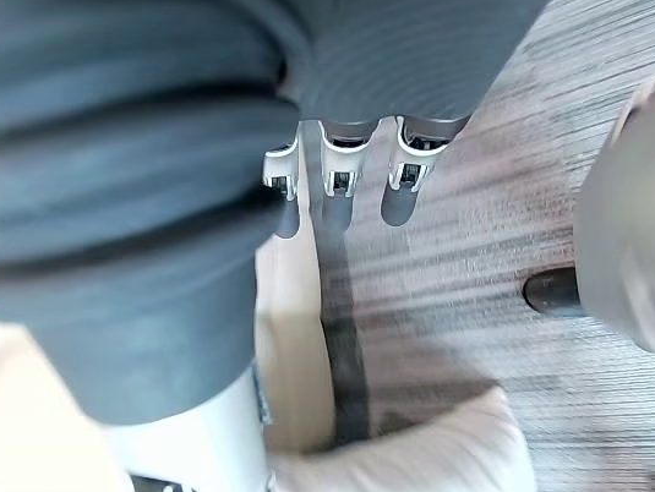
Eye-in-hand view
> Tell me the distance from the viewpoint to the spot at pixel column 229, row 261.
Roughly 61 mm.
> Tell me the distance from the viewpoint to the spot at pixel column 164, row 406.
Roughly 61 mm.
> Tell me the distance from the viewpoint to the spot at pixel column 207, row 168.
Roughly 54 mm.
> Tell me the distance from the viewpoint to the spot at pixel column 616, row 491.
Roughly 475 mm.
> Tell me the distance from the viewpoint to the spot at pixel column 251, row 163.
Roughly 61 mm.
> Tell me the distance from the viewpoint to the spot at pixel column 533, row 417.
Roughly 522 mm.
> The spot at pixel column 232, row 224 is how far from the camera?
I'd estimate 60 mm.
